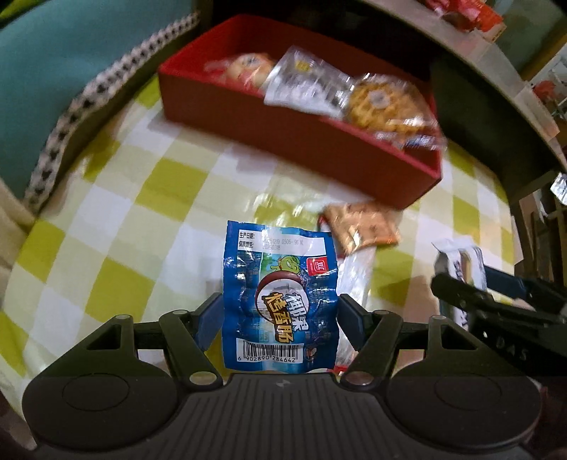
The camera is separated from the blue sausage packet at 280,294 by 5.8 inches.
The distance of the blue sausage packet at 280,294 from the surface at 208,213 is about 4.8 inches.
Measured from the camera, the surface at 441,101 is 11.7 inches away.
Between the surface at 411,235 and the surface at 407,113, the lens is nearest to the surface at 407,113.
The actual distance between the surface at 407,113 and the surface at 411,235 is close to 5.2 inches.
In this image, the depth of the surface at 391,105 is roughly 9.1 inches.
